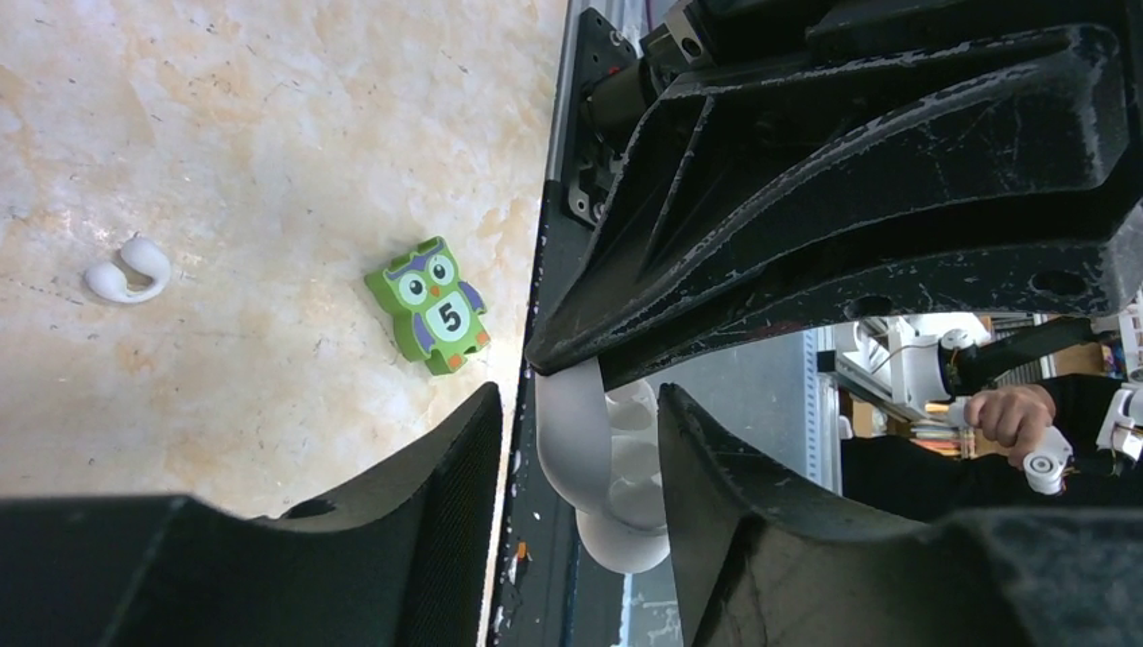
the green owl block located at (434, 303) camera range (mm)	328
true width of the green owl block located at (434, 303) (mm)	52
